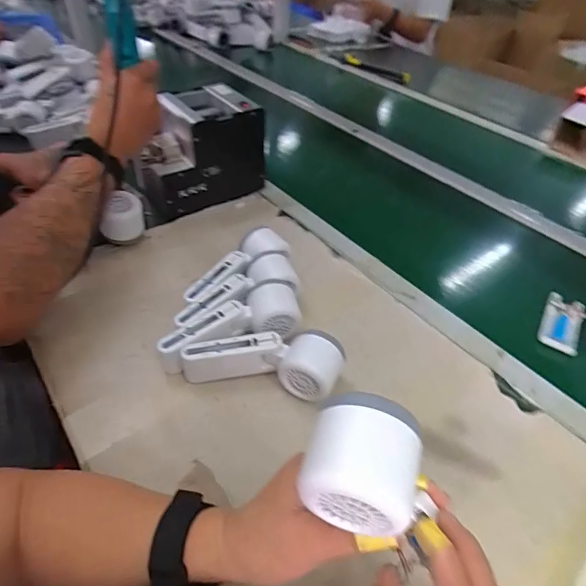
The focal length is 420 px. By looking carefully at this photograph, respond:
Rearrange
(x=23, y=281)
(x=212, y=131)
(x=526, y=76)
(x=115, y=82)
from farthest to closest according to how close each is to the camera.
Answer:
(x=526, y=76)
(x=212, y=131)
(x=115, y=82)
(x=23, y=281)

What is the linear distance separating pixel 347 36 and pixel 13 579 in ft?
4.911

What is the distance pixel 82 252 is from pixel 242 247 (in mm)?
186

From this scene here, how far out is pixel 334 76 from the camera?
135.0cm

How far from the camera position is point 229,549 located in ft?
0.852

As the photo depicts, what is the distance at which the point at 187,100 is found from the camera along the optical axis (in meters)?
0.644

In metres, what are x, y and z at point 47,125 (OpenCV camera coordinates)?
(-0.425, -0.290, 0.719)

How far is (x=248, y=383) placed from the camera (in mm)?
446

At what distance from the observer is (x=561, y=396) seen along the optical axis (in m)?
0.457

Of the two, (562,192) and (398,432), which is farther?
(562,192)

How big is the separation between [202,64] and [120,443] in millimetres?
1231

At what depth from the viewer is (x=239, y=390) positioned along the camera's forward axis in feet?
1.442

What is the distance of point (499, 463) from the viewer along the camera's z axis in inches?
15.82

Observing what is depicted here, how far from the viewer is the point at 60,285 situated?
42.1cm

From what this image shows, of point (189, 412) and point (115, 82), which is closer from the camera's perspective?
point (189, 412)

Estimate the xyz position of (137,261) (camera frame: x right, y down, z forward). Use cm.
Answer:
(-20.8, -4.1, 55.5)

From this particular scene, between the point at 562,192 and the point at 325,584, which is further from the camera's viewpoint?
the point at 562,192

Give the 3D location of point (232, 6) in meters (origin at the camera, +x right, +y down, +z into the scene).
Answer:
(-0.183, -0.861, 1.251)

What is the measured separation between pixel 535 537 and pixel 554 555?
0.056 ft

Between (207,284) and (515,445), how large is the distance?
1.215 feet

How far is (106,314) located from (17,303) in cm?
11.9

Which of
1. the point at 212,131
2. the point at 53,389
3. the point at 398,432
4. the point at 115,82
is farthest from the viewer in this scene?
the point at 212,131

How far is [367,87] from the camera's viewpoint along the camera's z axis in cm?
146.5
